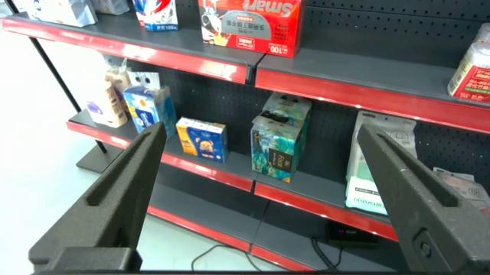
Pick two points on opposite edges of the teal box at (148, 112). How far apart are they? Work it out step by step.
True span ≈ 15.1 cm
Opposite edges: (132, 117), (173, 106)
Span in the image = sqrt((173 - 132)^2 + (117 - 106)^2) = 42 px
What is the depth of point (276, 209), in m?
1.11
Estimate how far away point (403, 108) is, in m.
0.46
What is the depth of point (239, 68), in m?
0.55
